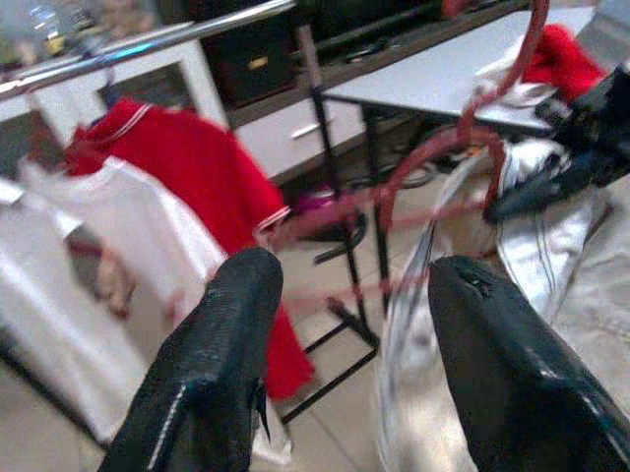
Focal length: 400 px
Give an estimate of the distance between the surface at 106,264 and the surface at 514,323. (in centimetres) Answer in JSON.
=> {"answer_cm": 55.6}
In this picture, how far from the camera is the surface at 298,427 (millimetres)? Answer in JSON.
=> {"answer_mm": 942}
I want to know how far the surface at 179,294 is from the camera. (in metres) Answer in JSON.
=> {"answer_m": 0.664}
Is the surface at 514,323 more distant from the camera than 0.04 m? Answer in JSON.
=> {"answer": true}
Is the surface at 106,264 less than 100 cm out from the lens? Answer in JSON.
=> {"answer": true}
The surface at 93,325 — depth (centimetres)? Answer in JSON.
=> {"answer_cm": 62.7}
